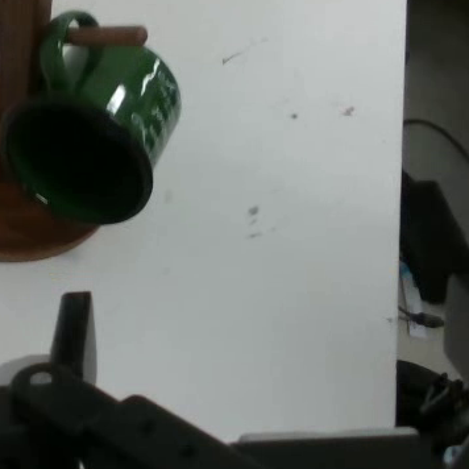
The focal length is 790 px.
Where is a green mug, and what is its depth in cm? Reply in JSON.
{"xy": [84, 142], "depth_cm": 49.2}
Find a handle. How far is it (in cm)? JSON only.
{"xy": [52, 50], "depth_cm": 41.5}
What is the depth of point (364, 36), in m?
0.696
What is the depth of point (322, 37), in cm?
68.5
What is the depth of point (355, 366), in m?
0.522
